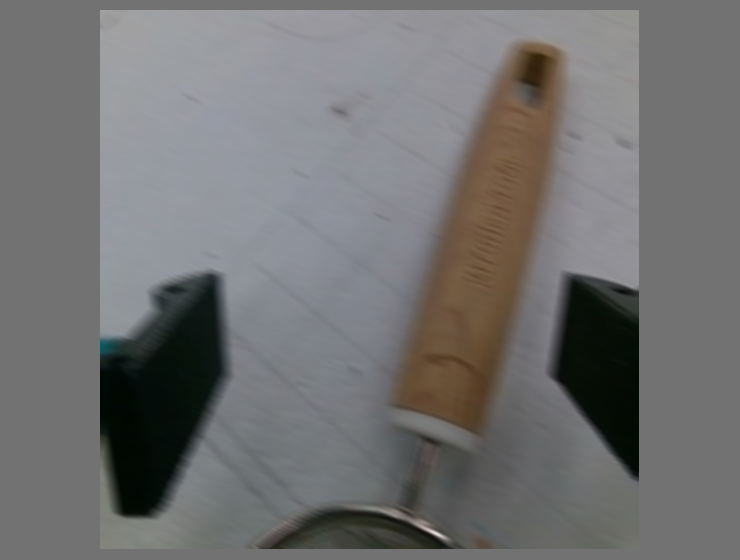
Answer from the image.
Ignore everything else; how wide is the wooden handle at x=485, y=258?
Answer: Roughly 0.9 in
